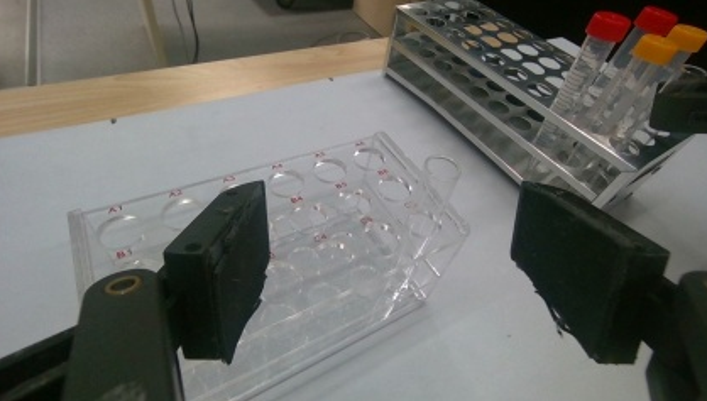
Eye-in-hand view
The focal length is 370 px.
Question: What's the length of the vector from the point at (247, 82) to the point at (215, 344)? Report lengths in centimeters. Write numbers in words.
Answer: thirty-seven centimetres

Question: does the point at (107, 286) exceed 4 centimetres in distance from the camera
Write 1 for yes and 0 for no.
Answer: 1

Question: Does the camera see the point at (208, 66) at a greater distance than the point at (247, 41)? Write 1 for yes and 0 for no.
Answer: 0

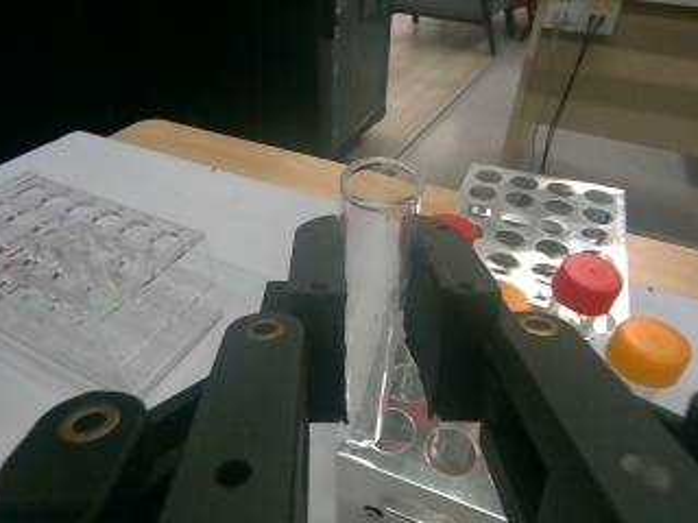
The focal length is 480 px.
Question: What's the length of the vector from the point at (683, 299) to the point at (260, 362)? Report lengths in centimeters. Write numbers in words.
Answer: thirty-nine centimetres

Question: does the point at (498, 73) exceed 200 centimetres in distance from the camera
Write 1 for yes and 0 for no.
Answer: 1

Question: Does the camera see the point at (114, 245) at a greater distance than the point at (437, 456)? Write 1 for yes and 0 for no.
Answer: 1

